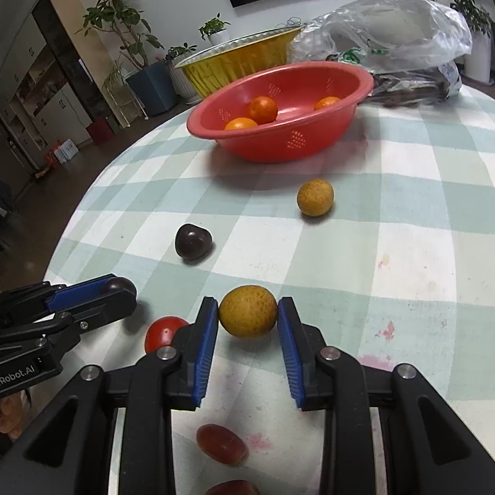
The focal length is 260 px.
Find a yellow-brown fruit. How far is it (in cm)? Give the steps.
Position in the image: (247, 311)
Edges: (248, 285), (248, 339)
Apparent size = 339 − 285 = 54 px
Physical size ≈ 2.6 cm
Depth = focal length × physical size / apparent size = 260 × 2.6 / 54 = 12.5 cm
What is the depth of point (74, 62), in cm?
206.3
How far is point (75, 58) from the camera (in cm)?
201.8
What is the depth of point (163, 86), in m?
2.150
